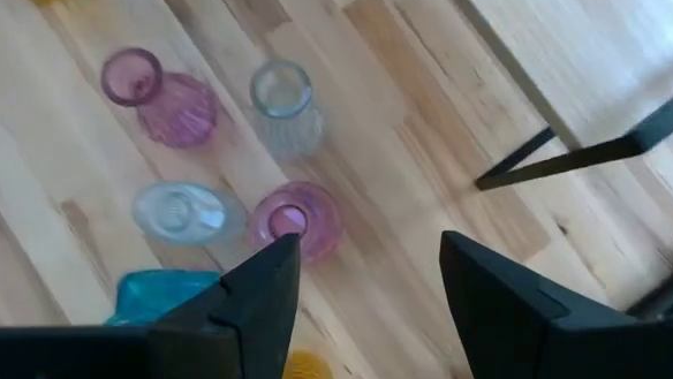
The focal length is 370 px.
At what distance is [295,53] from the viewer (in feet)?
1.131

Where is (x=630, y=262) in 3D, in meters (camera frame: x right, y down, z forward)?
(0.269, 0.066, 0.340)

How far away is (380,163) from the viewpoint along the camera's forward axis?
339mm

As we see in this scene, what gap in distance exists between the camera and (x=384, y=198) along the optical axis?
0.337 metres

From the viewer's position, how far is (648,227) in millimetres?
343

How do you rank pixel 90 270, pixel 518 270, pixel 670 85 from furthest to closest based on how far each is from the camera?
pixel 90 270, pixel 670 85, pixel 518 270

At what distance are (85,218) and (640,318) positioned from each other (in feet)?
1.616

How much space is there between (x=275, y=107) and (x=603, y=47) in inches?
7.36

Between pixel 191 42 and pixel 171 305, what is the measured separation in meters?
0.238

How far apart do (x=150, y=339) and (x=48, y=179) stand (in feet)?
1.232

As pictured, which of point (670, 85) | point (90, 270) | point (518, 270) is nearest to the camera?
point (518, 270)

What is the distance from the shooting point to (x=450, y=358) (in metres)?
0.328

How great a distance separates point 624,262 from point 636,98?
0.683ft

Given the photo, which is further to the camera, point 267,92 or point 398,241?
point 398,241

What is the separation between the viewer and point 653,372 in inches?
1.67

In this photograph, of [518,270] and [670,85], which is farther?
[670,85]

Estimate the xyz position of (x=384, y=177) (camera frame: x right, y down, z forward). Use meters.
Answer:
(0.043, -0.011, 0.338)

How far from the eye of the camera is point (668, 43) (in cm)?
20.2

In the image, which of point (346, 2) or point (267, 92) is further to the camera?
point (346, 2)

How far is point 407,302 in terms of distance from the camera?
330 mm

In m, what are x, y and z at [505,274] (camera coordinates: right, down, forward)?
(0.035, 0.017, 0.077)

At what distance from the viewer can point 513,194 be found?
341mm

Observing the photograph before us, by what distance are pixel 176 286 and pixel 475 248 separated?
0.214 m
